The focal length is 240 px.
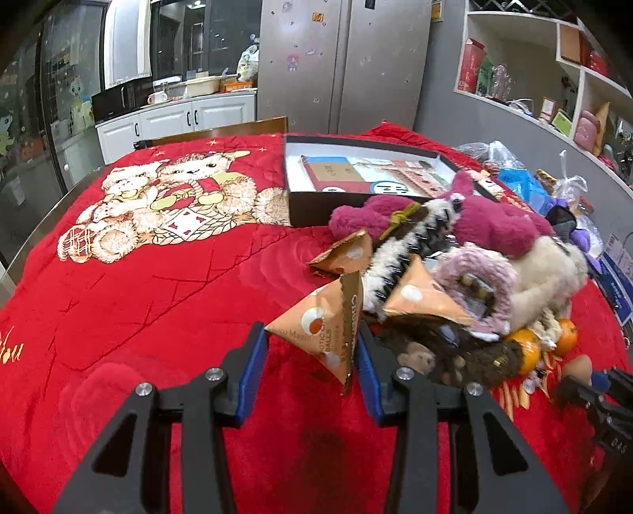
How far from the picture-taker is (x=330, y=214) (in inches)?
9.34

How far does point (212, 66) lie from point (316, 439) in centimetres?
223.1

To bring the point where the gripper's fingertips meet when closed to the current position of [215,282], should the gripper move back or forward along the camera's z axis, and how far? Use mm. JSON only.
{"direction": "forward", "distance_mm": 55}

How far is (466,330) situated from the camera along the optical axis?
0.137m

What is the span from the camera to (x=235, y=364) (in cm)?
8.4

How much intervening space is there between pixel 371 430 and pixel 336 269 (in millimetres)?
120

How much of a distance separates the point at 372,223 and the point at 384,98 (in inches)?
50.08

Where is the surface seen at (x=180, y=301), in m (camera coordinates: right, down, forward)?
(-0.101, 0.028, 0.169)

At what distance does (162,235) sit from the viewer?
0.725 feet

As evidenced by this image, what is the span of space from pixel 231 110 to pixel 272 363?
1.704 m

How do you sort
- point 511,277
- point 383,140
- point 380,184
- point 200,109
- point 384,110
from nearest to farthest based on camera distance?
point 511,277
point 380,184
point 383,140
point 384,110
point 200,109

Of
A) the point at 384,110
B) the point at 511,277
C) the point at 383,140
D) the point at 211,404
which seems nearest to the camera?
the point at 211,404

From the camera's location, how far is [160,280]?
7.08 inches

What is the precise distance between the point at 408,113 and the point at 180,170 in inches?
51.36

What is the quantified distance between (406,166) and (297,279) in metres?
0.332

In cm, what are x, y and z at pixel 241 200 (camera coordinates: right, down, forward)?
(-8.1, -7.6, 27.5)

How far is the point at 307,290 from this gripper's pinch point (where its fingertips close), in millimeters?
58

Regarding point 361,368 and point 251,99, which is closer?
point 361,368

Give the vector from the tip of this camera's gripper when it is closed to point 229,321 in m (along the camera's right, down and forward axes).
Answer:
(-0.056, 0.005, 0.031)

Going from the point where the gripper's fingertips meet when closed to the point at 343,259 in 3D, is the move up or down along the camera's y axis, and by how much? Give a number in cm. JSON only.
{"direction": "up", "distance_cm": 3.9}

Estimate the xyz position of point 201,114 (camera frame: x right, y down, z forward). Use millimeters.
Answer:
(-739, -1021, 1310)

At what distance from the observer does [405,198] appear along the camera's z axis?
221mm

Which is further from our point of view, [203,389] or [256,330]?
[256,330]

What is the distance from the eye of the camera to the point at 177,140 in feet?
1.762

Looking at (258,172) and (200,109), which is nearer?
(258,172)

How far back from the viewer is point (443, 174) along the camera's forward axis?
38.7cm

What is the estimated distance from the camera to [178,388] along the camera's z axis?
0.068 meters
